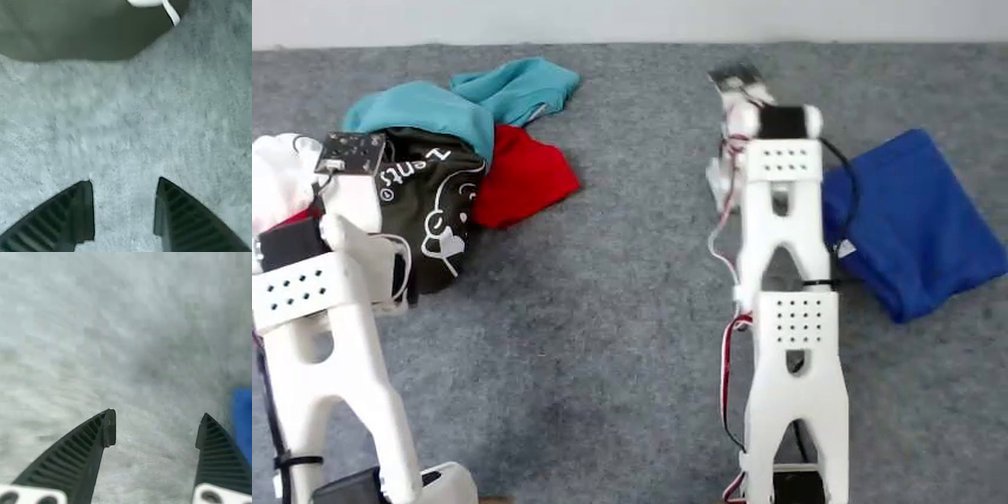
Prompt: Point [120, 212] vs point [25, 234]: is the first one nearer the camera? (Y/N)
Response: N.

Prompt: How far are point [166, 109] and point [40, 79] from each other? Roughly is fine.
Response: Looks like 7 centimetres.

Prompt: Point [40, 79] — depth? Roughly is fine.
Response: 20 centimetres, roughly.

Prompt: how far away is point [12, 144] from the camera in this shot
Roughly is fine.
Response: Point [12, 144] sits about 21 centimetres away.

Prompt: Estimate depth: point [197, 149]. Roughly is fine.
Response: It's 21 centimetres away.

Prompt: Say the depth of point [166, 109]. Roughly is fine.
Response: It's roughly 21 centimetres from the lens.

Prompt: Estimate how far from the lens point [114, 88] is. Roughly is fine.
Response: Roughly 20 centimetres.

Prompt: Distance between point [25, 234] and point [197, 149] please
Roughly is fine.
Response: ~13 centimetres

